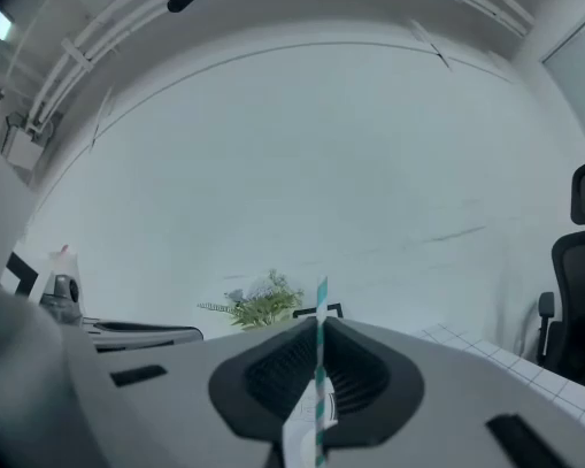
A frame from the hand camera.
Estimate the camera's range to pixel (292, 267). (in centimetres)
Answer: Roughly 56.2 centimetres from the viewpoint.
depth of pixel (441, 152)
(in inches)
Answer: About 20.1 inches.
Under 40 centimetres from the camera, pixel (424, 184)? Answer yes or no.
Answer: no
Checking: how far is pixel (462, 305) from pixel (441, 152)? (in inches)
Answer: approx 24.5 inches
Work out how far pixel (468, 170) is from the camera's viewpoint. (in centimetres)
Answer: Roughly 48.2 centimetres.
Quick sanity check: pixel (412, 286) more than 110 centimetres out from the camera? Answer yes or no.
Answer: no
